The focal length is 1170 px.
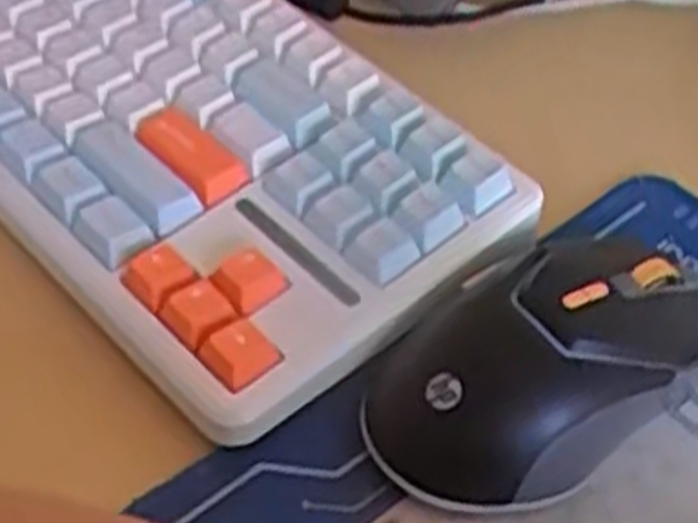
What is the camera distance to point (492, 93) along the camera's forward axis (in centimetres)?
45.8

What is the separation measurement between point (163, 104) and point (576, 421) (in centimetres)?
18.3

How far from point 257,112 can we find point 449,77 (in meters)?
0.099

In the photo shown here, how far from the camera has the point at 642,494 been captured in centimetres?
33.7

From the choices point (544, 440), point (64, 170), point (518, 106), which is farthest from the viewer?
point (518, 106)

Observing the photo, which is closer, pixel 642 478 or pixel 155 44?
pixel 642 478

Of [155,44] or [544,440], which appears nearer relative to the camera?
[544,440]

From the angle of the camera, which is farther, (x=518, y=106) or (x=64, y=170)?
(x=518, y=106)

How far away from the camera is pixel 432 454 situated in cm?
32.2

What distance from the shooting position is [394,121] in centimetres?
39.7

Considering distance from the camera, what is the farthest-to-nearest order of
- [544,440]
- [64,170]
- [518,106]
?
[518,106], [64,170], [544,440]

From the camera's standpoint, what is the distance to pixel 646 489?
0.339m

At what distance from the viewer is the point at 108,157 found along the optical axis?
38.7 centimetres

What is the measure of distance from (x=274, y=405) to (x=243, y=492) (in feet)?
0.086

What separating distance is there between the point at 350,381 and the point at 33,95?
0.513 feet

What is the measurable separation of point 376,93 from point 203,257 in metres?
0.094

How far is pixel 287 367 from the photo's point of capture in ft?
1.103

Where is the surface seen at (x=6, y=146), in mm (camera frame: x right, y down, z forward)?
(-117, -39, 396)

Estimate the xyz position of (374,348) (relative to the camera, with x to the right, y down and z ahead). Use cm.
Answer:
(0.8, 2.6, 35.3)

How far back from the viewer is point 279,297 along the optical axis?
1.150ft

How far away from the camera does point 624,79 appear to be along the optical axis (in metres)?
0.478

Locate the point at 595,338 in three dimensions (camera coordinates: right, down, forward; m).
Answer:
(0.070, 0.022, 0.336)

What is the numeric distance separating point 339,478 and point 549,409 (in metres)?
0.063
